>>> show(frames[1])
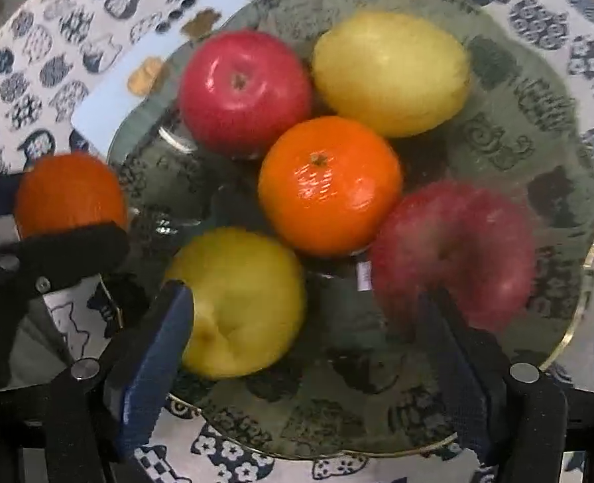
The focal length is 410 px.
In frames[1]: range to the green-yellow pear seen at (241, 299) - 16.1 cm
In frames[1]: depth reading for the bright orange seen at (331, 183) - 16.7 cm
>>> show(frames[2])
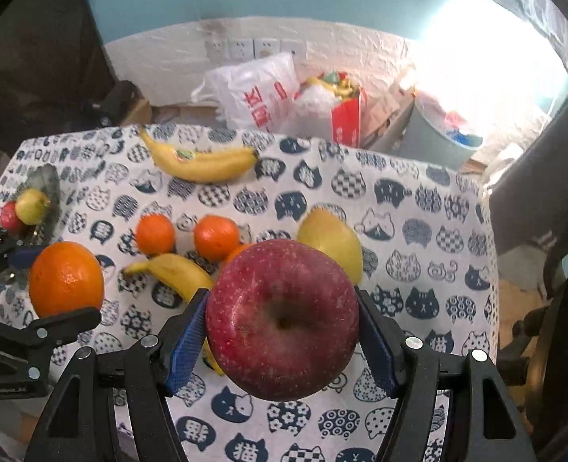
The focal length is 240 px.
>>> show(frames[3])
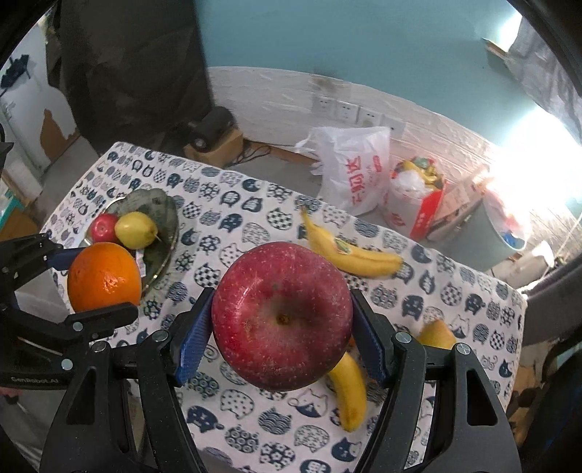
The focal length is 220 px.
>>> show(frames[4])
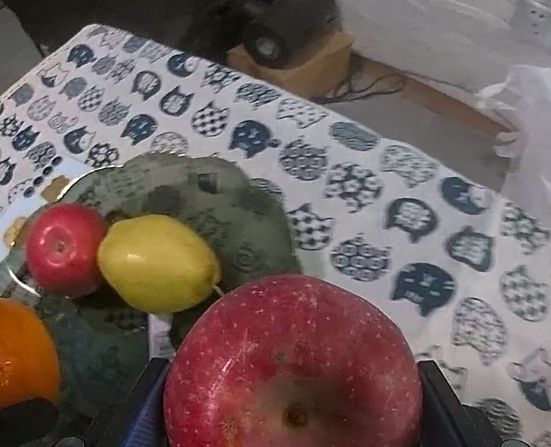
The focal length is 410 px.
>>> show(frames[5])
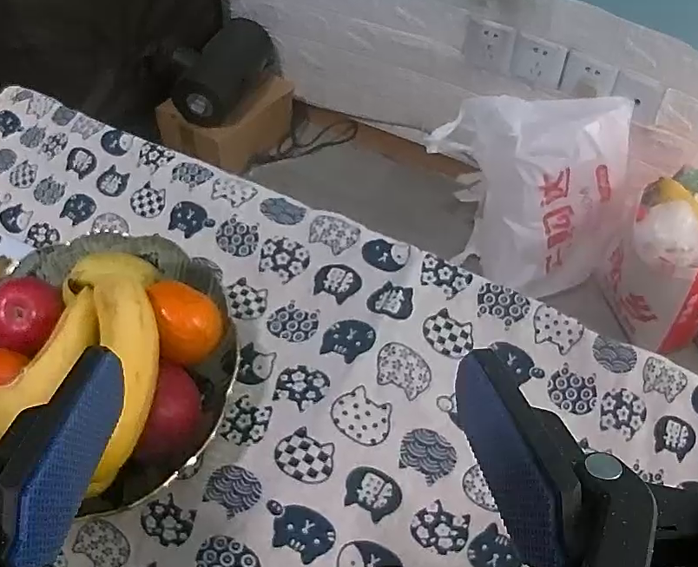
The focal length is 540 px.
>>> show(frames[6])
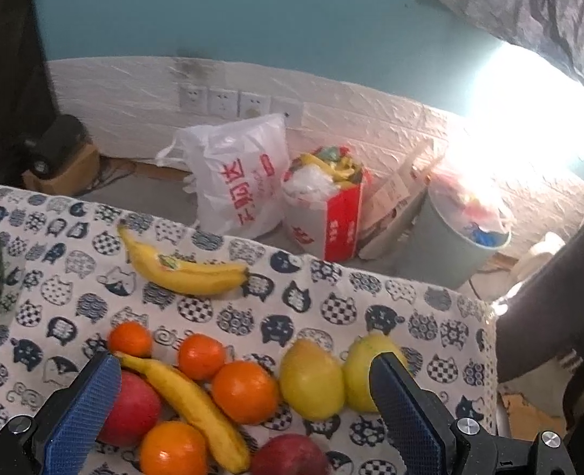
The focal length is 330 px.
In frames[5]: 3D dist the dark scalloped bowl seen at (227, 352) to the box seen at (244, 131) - 70.2 cm
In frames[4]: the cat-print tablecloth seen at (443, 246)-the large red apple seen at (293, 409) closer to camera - the large red apple
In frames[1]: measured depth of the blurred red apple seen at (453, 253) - 14.2 cm
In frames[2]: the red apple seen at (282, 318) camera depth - 8.8 cm
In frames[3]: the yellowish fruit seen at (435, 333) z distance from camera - 21.4 cm
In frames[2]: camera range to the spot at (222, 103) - 66.1 cm
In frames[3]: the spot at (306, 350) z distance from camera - 8.1 cm
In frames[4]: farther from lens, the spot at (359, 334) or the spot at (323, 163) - the spot at (323, 163)
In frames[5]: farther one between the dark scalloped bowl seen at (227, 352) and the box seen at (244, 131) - the box
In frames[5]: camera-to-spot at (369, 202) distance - 99.0 cm
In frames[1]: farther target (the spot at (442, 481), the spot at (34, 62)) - the spot at (34, 62)
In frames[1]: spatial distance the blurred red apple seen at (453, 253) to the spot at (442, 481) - 11.3 cm
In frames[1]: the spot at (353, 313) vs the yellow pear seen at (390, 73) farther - the spot at (353, 313)
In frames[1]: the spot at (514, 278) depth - 13.4 cm
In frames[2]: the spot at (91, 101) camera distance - 66.5 cm
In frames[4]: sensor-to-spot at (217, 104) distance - 37.9 cm
